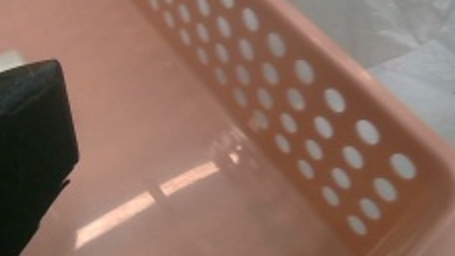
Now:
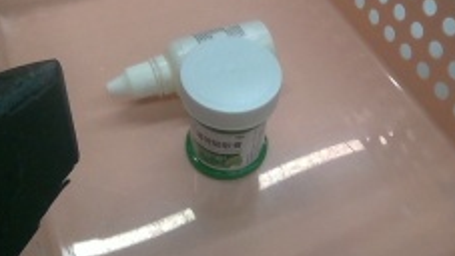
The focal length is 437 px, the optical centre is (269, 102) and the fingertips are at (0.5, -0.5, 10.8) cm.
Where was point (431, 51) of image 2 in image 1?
[219, 55]
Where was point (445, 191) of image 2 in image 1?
[256, 211]
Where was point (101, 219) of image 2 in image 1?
out of view
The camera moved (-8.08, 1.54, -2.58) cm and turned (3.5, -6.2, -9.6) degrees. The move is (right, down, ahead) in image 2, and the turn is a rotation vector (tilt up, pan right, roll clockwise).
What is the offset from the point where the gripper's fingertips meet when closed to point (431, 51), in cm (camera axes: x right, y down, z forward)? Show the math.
In image 1: (219, 55)
Lens distortion: small
Without the rotation = (219, 55) rotated by (-3.5, 6.2, 9.6) degrees = (273, 78)
Disparity in x = 273 − 431 = -158 px
Pixels from centre = 273 − 269 = 4 px
Depth = (focal length × move right − pixels from centre × move ahead) ÷ disparity = (437 × (-8.08) − 4 × (-2.58)) ÷ (-158) = (-3530.96 − (-10.32)) ÷ (-158) = -3520.64 ÷ (-158) = 22.3 cm
Right of the camera = (x − centre x) × depth ÷ focal length = (431 − 269) × 22.3 ÷ 437 = 8.3 cm
Down from the camera = (y − centre y) × depth ÷ focal length = (51 − 102) × 22.3 ÷ 437 = -2.6 cm
From the fingertips = (right, down, depth) − fingertips = (8.3, -2.6, 22.3) − (0.5, -0.5, 10.8) = (7.8, -2.1, 11.5) cm
Between the fingers? no
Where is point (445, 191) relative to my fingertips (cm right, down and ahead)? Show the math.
In image 1: (256, 211)
Lens distortion: small
Without the rotation = (256, 211) rotated by (-3.5, 6.2, 9.6) degrees = (283, 240)
Disparity in x = 283 − 445 = -162 px
Pixels from centre = 283 − 269 = 14 px
Depth = (focal length × move right − pixels from centre × move ahead) ÷ disparity = (437 × (-8.08) − 14 × (-2.58)) ÷ (-162) = (-3530.96 − (-36.12)) ÷ (-162) = -3494.84 ÷ (-162) = 21.6 cm
Right of the camera = (x − centre x) × depth ÷ focal length = (445 − 269) × 21.6 ÷ 437 = 8.7 cm
Down from the camera = (y − centre y) × depth ÷ focal length = (191 − 102) × 21.6 ÷ 437 = 4.4 cm
From the fingertips = (right, down, depth) − fingertips = (8.7, 4.4, 21.6) − (0.5, -0.5, 10.8) = (8.2, 4.9, 10.8) cm
Between the fingers? no
